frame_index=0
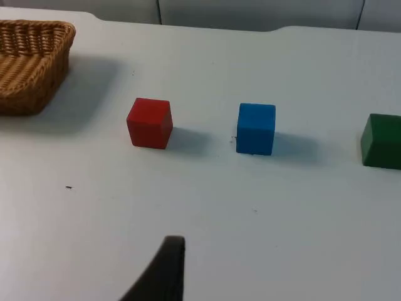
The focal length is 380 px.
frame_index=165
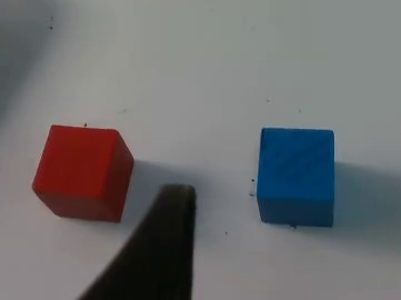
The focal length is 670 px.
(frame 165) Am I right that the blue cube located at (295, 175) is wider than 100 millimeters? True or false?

false

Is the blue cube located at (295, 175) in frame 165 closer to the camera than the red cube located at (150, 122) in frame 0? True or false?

true

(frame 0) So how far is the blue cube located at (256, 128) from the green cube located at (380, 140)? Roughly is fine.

150 millimeters

